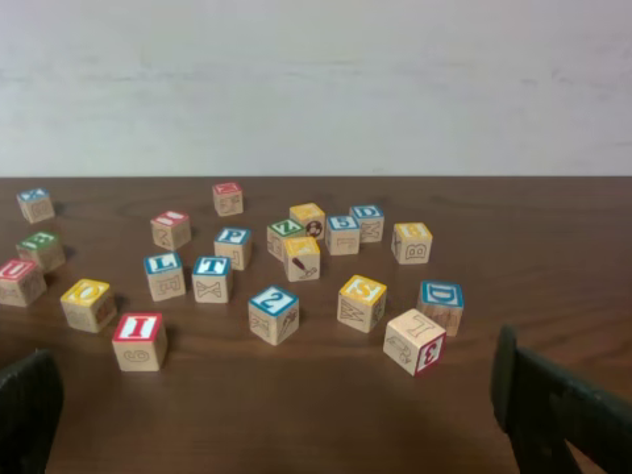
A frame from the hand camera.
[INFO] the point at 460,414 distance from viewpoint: 0.29 m
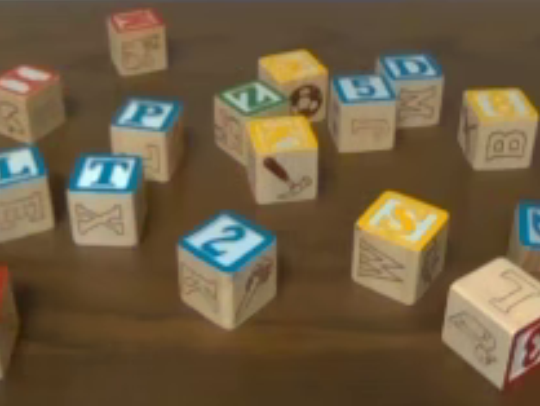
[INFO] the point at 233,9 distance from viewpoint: 0.60 m
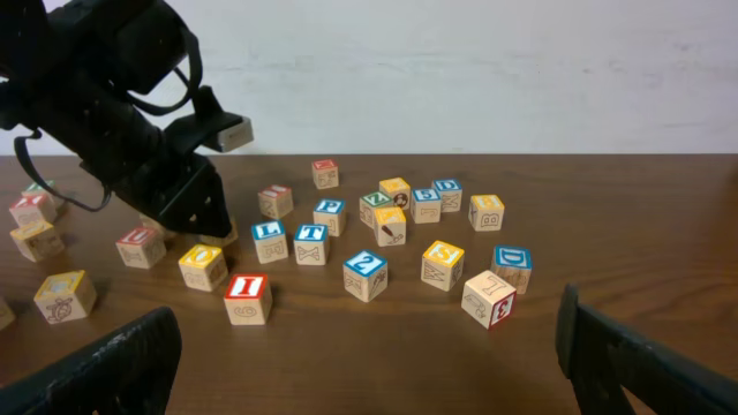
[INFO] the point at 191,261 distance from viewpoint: 0.34 m
